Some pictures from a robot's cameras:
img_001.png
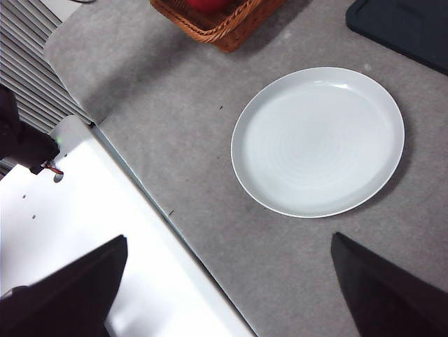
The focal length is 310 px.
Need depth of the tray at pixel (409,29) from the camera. 37.1 cm
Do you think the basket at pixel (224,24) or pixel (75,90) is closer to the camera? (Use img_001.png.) The basket at pixel (224,24)
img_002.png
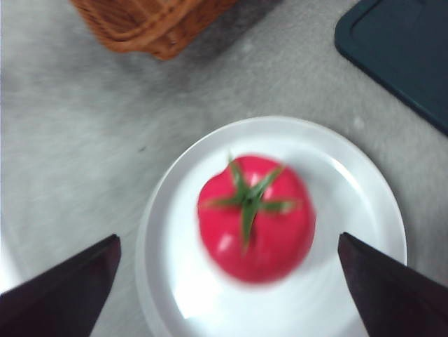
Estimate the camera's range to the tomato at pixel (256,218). 18.0 cm
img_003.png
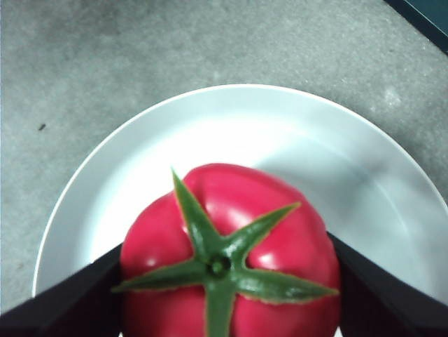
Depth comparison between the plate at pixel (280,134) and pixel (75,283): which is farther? The plate at pixel (280,134)
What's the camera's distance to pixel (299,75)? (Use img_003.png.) 16.3 cm
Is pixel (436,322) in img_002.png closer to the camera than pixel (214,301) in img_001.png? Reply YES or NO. YES
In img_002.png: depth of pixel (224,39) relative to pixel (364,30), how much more 4.2 cm
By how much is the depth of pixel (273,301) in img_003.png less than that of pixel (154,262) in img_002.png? 16.9 cm
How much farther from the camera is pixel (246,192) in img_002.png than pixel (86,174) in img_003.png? 3.1 cm
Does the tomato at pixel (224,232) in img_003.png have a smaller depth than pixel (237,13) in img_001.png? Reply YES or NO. YES
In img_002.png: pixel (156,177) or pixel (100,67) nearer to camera Pixel (156,177)
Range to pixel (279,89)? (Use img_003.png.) 14.4 cm
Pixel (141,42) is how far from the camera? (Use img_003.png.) 18.1 cm
